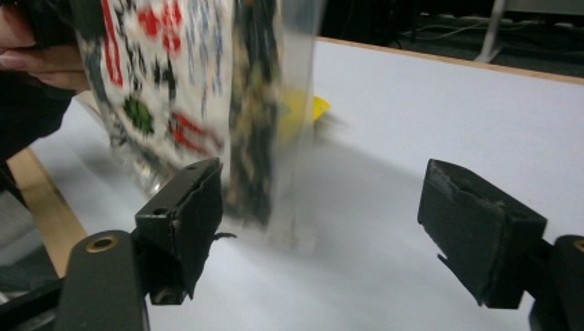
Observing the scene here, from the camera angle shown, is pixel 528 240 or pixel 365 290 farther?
pixel 365 290

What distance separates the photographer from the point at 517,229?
0.211ft

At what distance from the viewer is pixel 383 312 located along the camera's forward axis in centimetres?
21.7

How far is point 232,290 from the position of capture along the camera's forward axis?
0.823ft

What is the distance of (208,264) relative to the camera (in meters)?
0.273

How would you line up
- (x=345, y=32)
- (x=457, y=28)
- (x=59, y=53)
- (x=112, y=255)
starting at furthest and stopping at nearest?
(x=457, y=28)
(x=345, y=32)
(x=59, y=53)
(x=112, y=255)

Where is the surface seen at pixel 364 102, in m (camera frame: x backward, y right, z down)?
(-0.410, 0.101, -0.087)

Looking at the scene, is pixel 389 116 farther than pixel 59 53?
Yes

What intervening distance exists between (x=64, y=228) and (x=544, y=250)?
435 mm

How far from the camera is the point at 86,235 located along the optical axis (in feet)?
1.092

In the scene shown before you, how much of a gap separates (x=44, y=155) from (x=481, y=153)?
1.985ft

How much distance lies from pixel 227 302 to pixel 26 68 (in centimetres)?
23.3

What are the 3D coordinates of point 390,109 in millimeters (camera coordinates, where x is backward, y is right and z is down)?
(-387, 129, -73)

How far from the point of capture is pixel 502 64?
150.7cm

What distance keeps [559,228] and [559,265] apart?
0.788 ft

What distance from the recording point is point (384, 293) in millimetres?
227

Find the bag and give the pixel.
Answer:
[171, 88]

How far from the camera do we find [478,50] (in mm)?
1621
